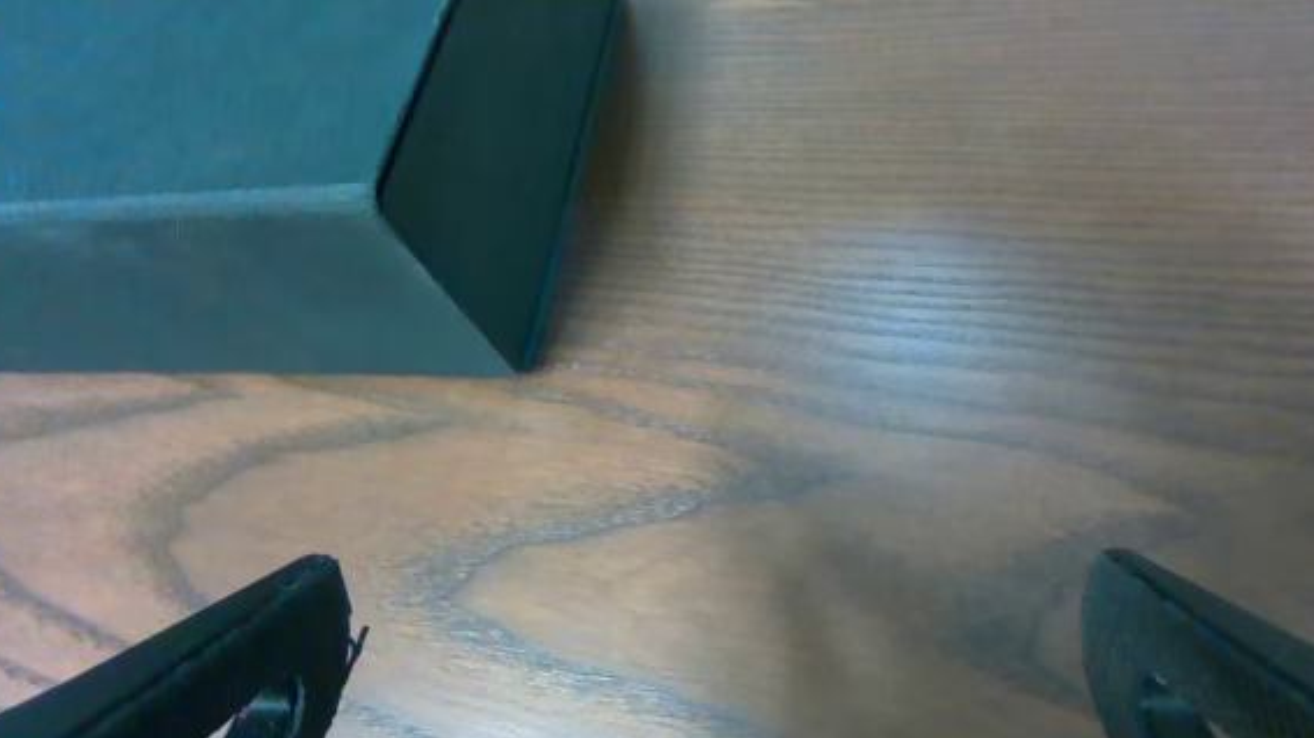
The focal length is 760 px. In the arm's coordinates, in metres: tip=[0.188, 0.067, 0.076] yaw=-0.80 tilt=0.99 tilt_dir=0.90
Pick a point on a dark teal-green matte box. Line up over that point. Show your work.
Dark teal-green matte box: at (284, 98)
Spot straight below the gripper: (781, 693)
Gap right in the image ≈ -0.099 m
Gap up in the image ≈ 0.116 m
Image right, in the arm's axes = (cos(yaw), sin(yaw)) = (cos(-0.80), sin(-0.80)) = (0.697, -0.717)
Image up, in the arm's axes = (-sin(yaw), cos(yaw)) = (0.717, 0.697)
Move = gap right × image right + gap up × image up = -0.099 × (0.697, -0.717) + 0.116 × (0.717, 0.697) = (0.014, 0.152) m
New position = tip + move = (0.188, 0.067) + (0.014, 0.152) = (0.202, 0.219) m
Length of the move = √(0.014² + 0.152²) = 0.153 m
Lined up before the move (within 0.02 m)? 0.153 ≥ 0.02, so no
